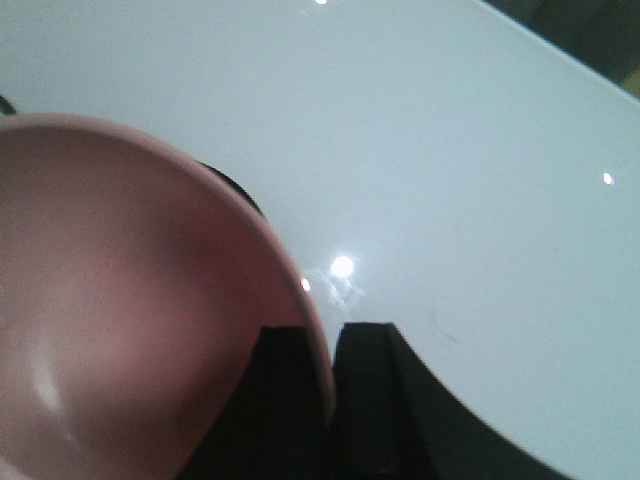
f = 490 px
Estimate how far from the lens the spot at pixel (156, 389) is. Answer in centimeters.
16.4 centimeters

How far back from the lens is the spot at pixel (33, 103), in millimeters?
424 millimeters

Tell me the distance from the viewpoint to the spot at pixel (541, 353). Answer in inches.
14.9 inches

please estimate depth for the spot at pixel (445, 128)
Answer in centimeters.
48.3 centimeters

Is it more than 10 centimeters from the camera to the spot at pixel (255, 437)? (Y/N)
N

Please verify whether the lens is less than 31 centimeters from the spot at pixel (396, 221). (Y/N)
N

